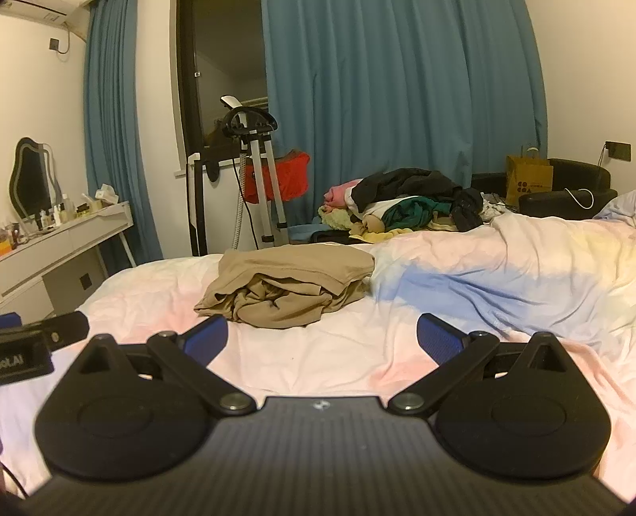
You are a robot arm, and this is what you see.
Of the point at (x=297, y=54) and the point at (x=136, y=235), the camera is farther from the point at (x=136, y=235).
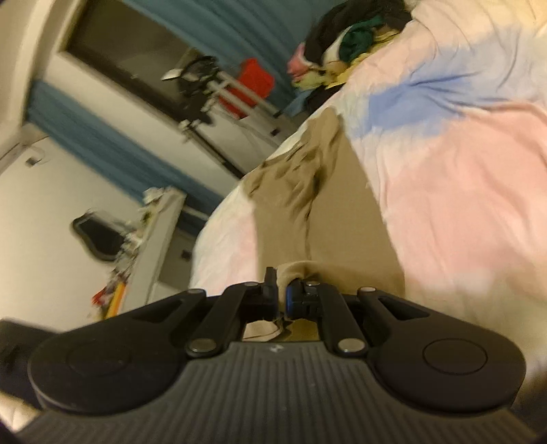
Of the point at (x=276, y=365) and the point at (x=77, y=238), the camera is farther from the point at (x=77, y=238).
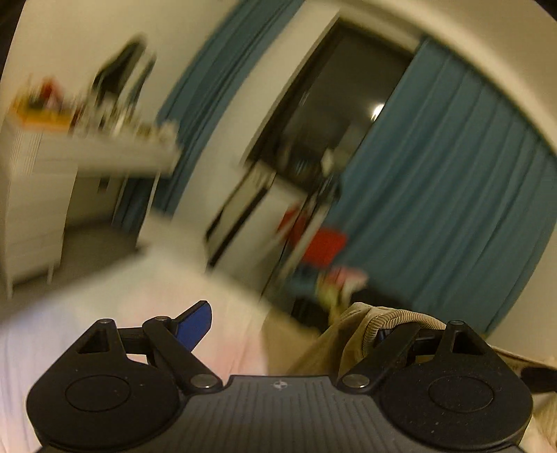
Of the point at (x=402, y=89) and the point at (x=445, y=319), the camera is farther from the point at (x=445, y=319).
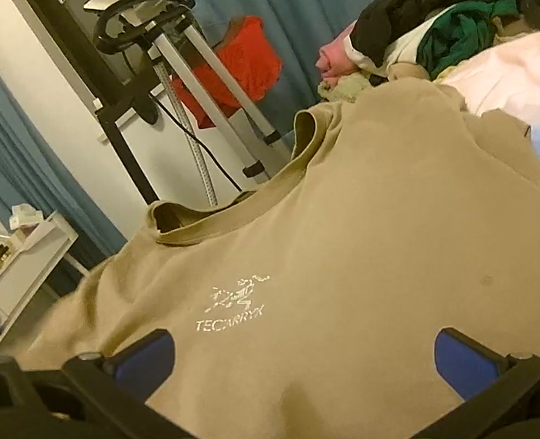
Of the point at (x=191, y=103) and the point at (x=61, y=48), the camera is farther from the point at (x=61, y=48).
